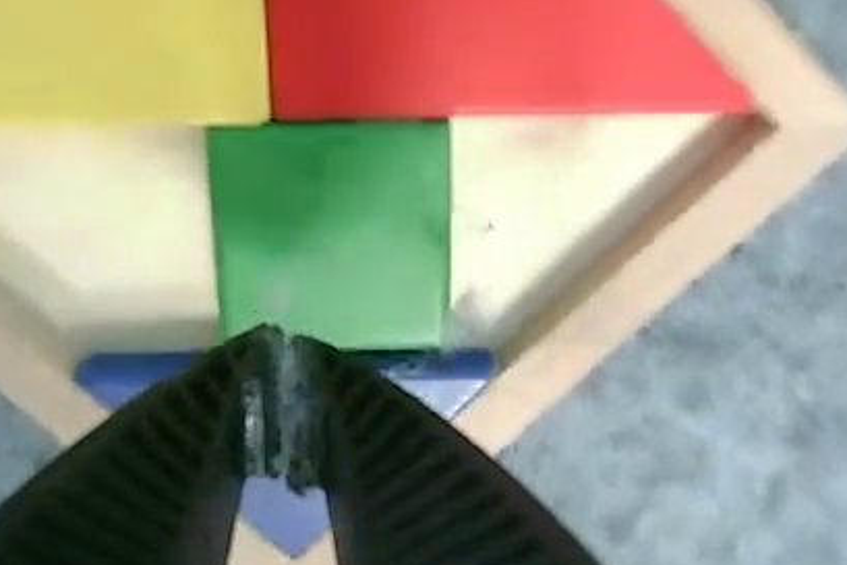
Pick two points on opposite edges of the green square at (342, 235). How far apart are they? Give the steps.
Actual size ≈ 3.5 cm
Opposite edges: (216, 235), (448, 235)
Apparent size = 448 − 216 = 232 px
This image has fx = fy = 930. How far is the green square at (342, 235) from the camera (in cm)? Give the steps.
Distance = focal length × actual size ÷ apparent size = 930 × 3.5 ÷ 232 = 14.0 cm
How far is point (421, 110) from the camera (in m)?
0.13
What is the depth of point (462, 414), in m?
0.15
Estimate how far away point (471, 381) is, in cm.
14.5
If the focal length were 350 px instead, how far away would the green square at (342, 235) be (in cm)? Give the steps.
Distance = focal length × actual size ÷ apparent size = 350 × 3.5 ÷ 232 = 5.3 cm
